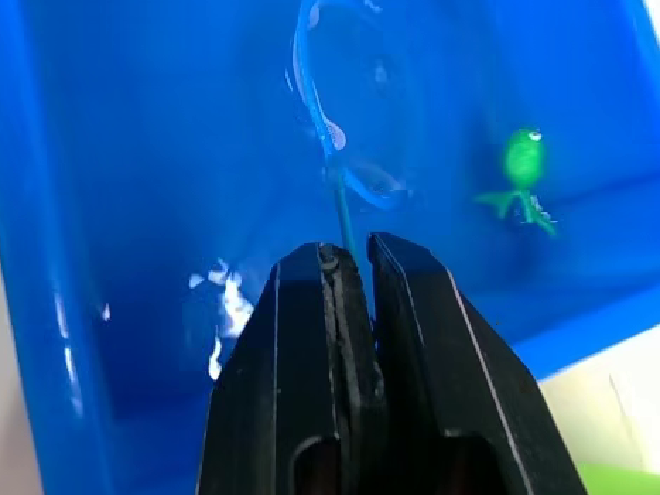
Please report the distance between the lens and the point at x=337, y=352. I need it in mm. Number only. -> 67
depth of the point at x=464, y=348
I need it in mm. Number only. -> 66
Using depth, how far is the point at x=36, y=406 from the point at x=510, y=153, in mm? Number only. -> 187
Which one is farther, camera-wise: the point at x=632, y=7 or the point at x=550, y=211? -> point at x=550, y=211
Judge whether the point at x=36, y=406 lies more than 30 mm away from the camera. Return a boolean. -> true
Which one is less deep in the scene, the point at x=60, y=348 or the point at x=510, y=153? -> point at x=60, y=348
